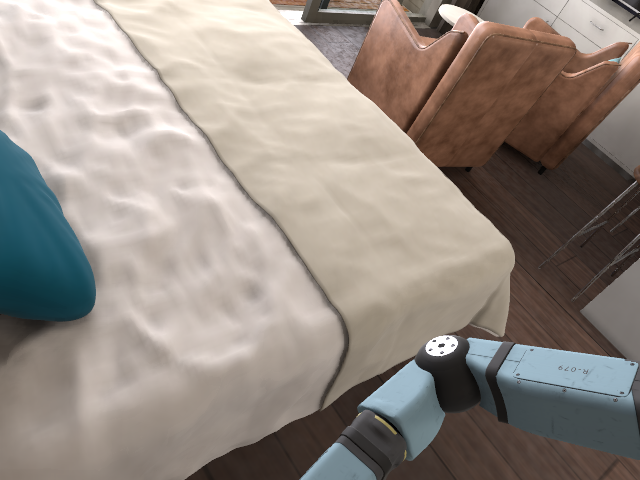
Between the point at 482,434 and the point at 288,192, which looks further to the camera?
the point at 482,434

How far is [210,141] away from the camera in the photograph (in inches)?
59.05

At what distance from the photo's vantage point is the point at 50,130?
50.80 inches

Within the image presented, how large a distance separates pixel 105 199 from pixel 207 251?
0.251 meters

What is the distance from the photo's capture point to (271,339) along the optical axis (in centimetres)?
115.7

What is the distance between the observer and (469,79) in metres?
2.487

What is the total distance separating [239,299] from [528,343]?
1.632 metres

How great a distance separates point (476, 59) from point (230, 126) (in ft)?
4.377

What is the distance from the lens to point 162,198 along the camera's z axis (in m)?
1.307

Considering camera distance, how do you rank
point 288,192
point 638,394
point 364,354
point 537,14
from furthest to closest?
point 537,14, point 288,192, point 364,354, point 638,394

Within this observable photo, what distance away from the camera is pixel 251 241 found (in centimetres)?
130.9

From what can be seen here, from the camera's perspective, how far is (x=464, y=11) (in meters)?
3.785

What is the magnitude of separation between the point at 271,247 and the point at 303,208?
187mm

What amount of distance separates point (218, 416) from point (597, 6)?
3.993 metres

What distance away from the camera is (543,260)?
287.6 centimetres

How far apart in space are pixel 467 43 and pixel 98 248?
1912 mm

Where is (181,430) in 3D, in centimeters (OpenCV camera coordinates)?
(-25.5, 35.1, 101.2)

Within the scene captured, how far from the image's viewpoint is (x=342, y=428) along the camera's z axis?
178.3 cm

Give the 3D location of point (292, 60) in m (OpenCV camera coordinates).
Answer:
(-0.101, -0.656, 2.009)

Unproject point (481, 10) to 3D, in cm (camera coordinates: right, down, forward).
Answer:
(131.8, -187.3, 448.6)

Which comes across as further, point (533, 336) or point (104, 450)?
point (533, 336)

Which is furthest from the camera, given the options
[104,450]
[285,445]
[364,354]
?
[285,445]

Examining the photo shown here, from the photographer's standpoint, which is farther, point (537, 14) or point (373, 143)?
point (537, 14)
